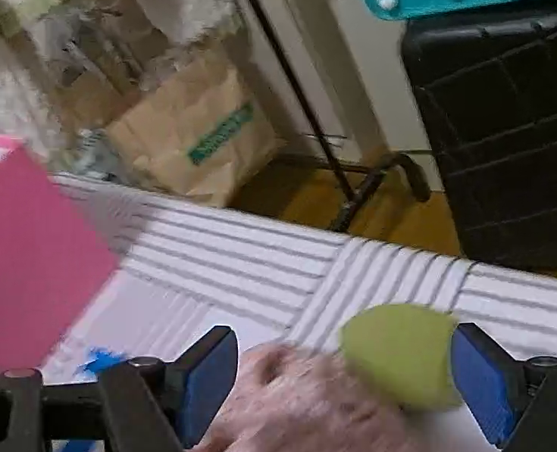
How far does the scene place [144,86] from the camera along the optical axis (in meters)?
1.241

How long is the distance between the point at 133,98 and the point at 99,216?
0.909m

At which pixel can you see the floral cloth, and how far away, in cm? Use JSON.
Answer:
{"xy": [305, 428], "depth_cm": 17.4}

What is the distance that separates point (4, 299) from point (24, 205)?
2.23 inches

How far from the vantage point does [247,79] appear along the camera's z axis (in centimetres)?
140.0

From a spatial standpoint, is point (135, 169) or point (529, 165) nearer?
point (529, 165)

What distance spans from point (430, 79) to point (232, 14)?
653mm

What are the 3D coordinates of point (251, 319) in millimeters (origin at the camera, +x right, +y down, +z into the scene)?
(-14, 46, 280)

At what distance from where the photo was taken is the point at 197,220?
363 mm

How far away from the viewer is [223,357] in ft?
0.431

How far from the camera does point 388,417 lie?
0.187 m

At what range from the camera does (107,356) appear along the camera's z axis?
0.281 m

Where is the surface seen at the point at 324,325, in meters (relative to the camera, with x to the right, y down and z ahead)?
(0.021, 0.046, 0.258)

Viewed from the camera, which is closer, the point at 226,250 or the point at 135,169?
the point at 226,250

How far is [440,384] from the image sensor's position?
0.186 m

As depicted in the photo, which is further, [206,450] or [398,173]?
[398,173]

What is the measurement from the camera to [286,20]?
121.6cm

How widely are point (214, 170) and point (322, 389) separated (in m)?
1.057
